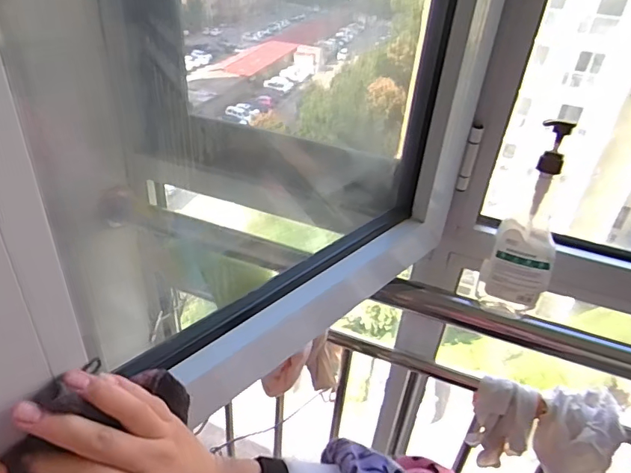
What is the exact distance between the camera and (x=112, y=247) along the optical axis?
3.118 ft

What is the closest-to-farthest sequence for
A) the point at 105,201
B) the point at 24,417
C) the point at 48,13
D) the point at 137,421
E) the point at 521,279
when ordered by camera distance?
the point at 24,417, the point at 137,421, the point at 521,279, the point at 48,13, the point at 105,201

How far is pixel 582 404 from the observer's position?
73.5 centimetres

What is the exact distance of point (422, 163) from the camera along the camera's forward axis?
61.2cm

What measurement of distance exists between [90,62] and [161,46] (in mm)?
121

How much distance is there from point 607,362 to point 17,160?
714mm

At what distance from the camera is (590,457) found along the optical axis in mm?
693

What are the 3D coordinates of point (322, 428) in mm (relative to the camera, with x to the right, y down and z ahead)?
(16, 422, 1056)

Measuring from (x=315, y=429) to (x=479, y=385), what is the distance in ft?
1.45

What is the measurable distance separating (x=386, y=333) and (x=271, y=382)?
235 mm

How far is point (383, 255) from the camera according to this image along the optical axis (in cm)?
79.7

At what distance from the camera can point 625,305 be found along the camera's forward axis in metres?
0.66

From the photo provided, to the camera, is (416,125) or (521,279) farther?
(521,279)

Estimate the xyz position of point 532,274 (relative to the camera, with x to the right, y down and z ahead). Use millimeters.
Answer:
(294, 52, 653)

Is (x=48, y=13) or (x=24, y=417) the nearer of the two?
(x=24, y=417)

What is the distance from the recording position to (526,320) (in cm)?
68.3

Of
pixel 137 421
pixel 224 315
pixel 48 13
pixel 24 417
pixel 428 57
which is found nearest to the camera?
pixel 24 417

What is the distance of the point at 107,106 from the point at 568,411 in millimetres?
903

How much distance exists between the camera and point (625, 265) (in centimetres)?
64.2

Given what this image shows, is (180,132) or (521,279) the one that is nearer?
(521,279)

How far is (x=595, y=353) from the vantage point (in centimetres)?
65.5

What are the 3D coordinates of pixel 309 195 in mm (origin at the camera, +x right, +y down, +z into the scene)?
(-13, -85, 994)

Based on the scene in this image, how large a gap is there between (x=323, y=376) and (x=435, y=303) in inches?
10.98
